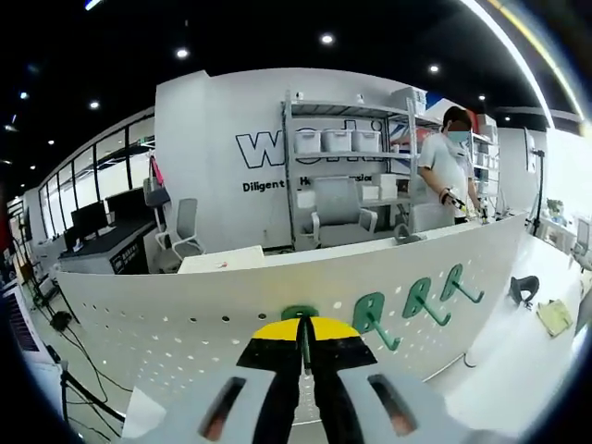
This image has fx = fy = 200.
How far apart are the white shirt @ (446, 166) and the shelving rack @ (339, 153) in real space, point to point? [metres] 1.093 m.
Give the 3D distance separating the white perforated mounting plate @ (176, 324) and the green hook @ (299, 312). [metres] 0.095 m.
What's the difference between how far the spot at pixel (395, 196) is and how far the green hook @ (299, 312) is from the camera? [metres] 2.096 m.
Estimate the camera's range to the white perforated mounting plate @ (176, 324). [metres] 0.112 m.
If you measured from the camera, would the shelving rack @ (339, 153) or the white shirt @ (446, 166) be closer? The white shirt.
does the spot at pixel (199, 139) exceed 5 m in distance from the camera No.
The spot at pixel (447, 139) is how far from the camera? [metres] 1.088 m.
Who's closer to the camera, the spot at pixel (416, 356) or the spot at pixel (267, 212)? The spot at pixel (416, 356).
